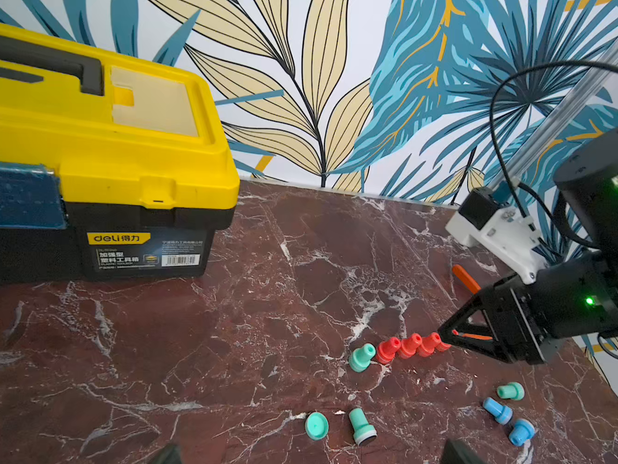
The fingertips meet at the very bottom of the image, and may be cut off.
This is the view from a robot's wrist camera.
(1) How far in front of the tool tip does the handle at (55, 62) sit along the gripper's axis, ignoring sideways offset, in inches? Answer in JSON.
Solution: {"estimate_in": 10.5}
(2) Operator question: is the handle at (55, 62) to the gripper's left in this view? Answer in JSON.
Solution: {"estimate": true}
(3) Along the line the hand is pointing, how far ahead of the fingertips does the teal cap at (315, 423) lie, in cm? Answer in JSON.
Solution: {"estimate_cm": 18.7}
